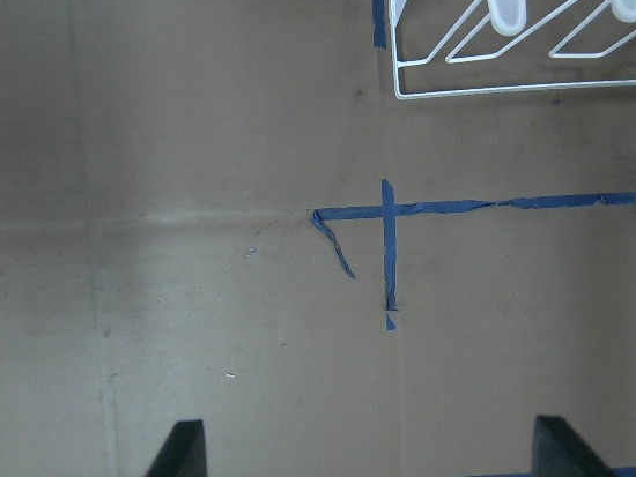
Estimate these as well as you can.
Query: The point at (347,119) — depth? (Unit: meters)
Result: about 0.45 m
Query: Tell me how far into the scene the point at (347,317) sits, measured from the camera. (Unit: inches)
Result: about 18 in
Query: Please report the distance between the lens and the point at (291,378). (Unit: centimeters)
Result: about 46 cm
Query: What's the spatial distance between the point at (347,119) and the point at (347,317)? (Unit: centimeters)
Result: about 17 cm
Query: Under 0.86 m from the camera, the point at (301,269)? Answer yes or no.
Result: yes
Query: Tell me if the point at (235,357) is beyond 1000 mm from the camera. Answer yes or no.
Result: no
